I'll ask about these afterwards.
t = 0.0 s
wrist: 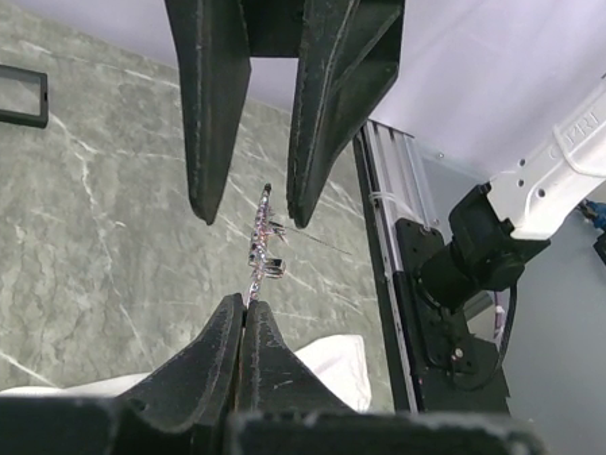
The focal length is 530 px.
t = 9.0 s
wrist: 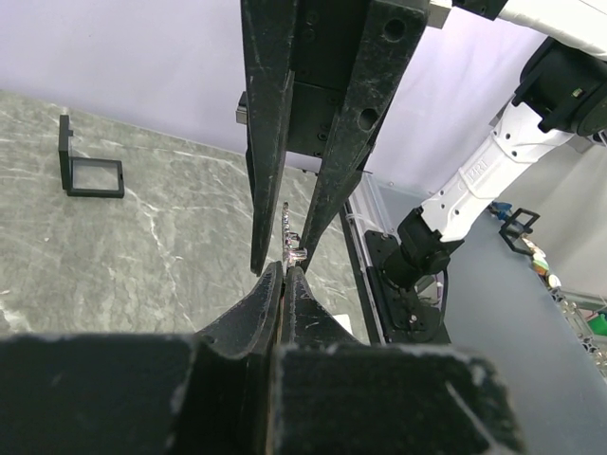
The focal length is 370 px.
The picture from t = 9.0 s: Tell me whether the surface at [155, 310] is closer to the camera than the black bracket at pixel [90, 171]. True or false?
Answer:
True
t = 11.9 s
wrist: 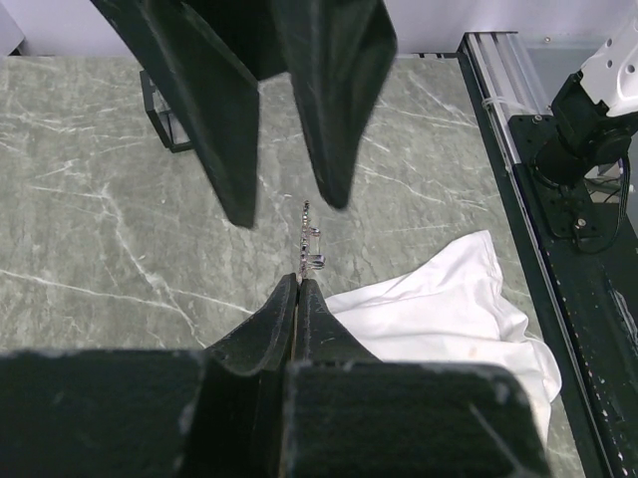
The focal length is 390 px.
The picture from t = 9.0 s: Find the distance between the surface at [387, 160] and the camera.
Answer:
837 millimetres
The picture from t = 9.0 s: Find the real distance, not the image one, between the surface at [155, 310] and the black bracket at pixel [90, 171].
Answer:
239 millimetres
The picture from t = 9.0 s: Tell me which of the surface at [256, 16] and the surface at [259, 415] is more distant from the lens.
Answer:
The surface at [256, 16]
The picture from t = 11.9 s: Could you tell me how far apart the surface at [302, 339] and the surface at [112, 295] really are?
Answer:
406 millimetres
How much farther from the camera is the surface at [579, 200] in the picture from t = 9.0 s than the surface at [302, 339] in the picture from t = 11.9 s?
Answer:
923 millimetres
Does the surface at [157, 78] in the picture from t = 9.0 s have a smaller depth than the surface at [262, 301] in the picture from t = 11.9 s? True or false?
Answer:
False
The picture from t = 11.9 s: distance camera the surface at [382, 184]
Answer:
509 millimetres
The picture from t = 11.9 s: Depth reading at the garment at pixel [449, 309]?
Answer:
424 millimetres
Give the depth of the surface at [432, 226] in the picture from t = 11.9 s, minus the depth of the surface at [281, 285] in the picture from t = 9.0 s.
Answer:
365 millimetres
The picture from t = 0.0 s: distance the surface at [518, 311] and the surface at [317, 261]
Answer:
300 millimetres
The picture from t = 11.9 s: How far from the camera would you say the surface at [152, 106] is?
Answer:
447 millimetres
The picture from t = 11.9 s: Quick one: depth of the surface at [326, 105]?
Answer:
121 millimetres
